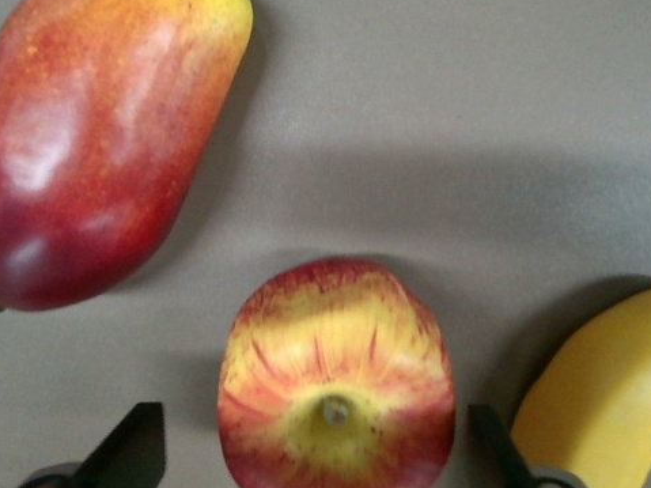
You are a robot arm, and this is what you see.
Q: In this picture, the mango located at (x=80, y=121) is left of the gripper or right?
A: Left, no doubt.
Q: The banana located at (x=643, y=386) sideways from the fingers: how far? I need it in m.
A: That's 0.100 metres right.
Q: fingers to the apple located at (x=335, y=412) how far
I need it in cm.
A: Close to 3.4 centimetres.
